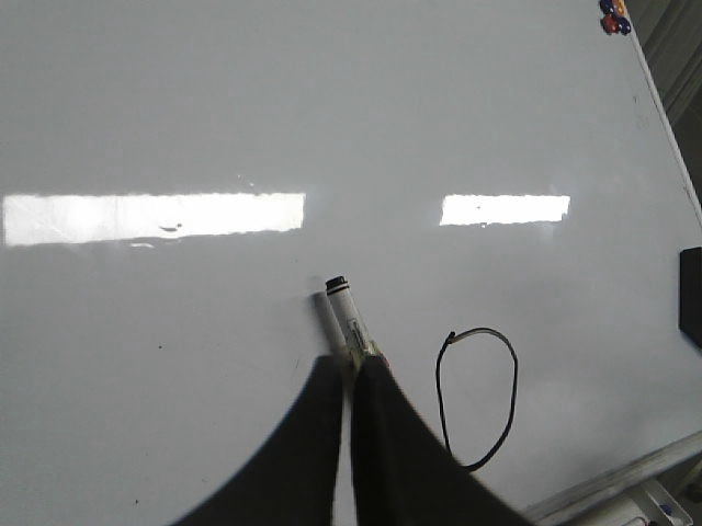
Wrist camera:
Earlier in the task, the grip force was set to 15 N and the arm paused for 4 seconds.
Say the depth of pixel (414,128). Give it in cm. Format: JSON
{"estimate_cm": 43.8}
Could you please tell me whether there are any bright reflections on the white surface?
Yes, there are bright reflections on the white surface.
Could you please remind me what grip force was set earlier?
The grip force was set to 15 N.
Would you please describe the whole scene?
A large, glossy white surface fills most of the view, with a white pen-like object with a black end near the middle and a thin dark loop to its right. Small colourful round objects are at the top right, and a black object is at the right edge. Dark gripper fingers reach in from the bottom.
